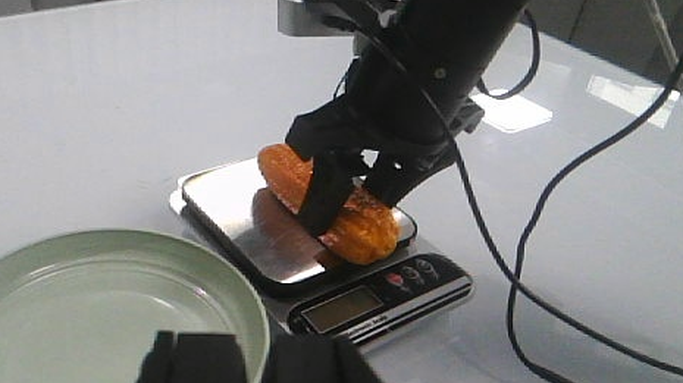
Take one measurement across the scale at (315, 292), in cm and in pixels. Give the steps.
Actual span ≈ 20.7 cm
Opposite edges: (177, 212), (450, 307)
Span in pixels = √((450 − 177)² + (307 − 212)²) = 289 px
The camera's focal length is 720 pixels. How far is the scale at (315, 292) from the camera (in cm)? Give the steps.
Distance from the camera = focal length × actual span ÷ span in pixels = 720 × 20.7 ÷ 289 = 51.6 cm
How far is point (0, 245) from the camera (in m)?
0.536
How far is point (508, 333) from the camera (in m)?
0.495
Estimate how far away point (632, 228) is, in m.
0.617
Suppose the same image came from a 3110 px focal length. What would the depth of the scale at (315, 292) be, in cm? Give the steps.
Distance from the camera = focal length × actual span ÷ span in pixels = 3110 × 20.7 ÷ 289 = 222.8 cm
